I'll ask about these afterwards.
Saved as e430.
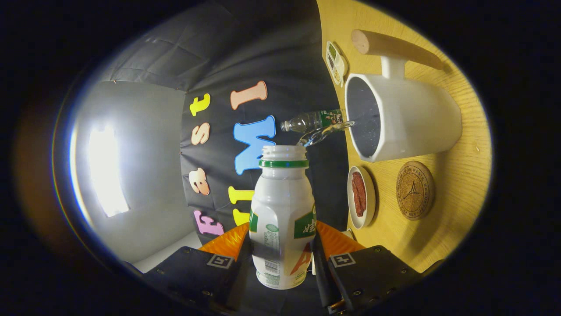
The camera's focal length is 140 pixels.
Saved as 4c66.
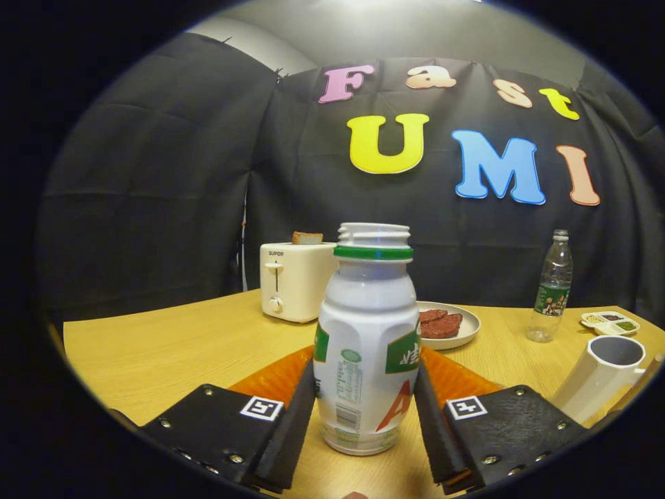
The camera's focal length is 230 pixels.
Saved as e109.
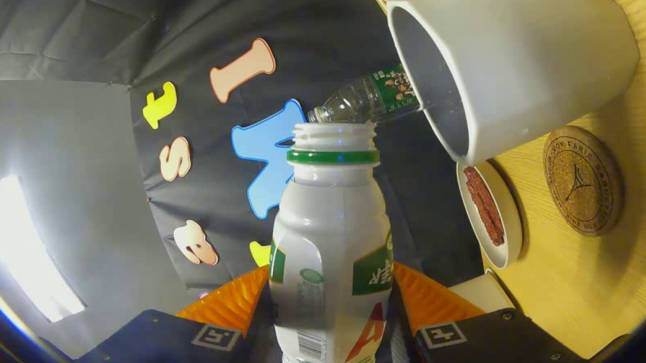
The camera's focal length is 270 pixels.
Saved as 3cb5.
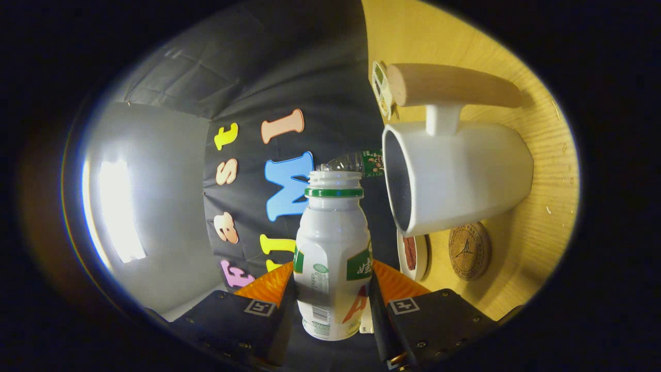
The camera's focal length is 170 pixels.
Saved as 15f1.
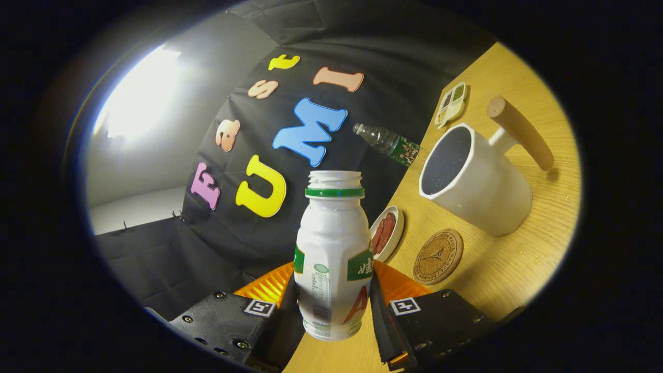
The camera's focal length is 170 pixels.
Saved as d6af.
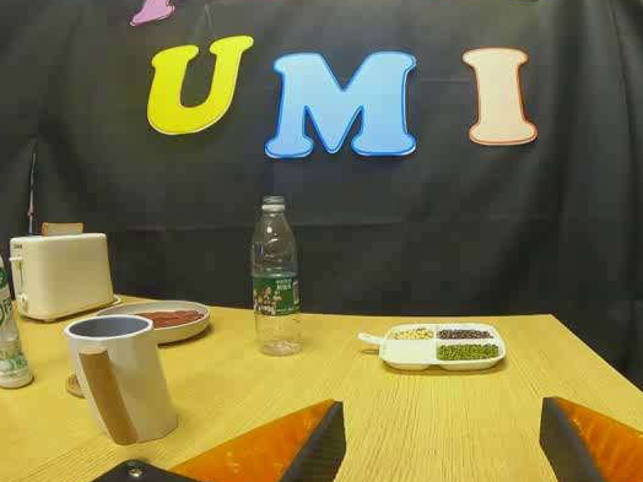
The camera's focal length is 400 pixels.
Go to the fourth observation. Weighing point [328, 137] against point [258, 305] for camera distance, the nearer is point [258, 305].
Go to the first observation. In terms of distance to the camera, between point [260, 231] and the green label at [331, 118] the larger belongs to the green label at [331, 118].
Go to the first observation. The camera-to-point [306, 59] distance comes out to sixty-six centimetres.
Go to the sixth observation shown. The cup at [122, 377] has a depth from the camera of twenty-eight centimetres.
